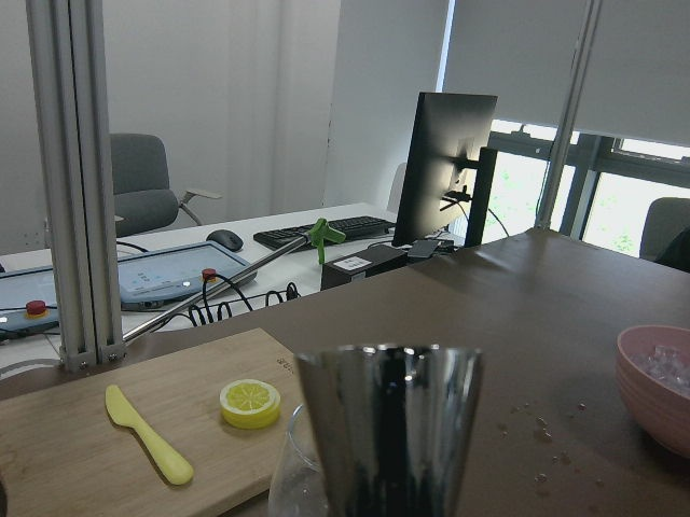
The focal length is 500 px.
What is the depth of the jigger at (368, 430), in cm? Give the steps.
True size: about 4.2 cm
Endpoints: (314, 430), (469, 430)
Size in the image = 469 - 314 = 155 px
Distance = focal length * true size / size in the image = 500 * 4.2 / 155 = 13.5 cm
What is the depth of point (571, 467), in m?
0.53
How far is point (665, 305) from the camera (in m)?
0.98
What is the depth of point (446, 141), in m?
1.05
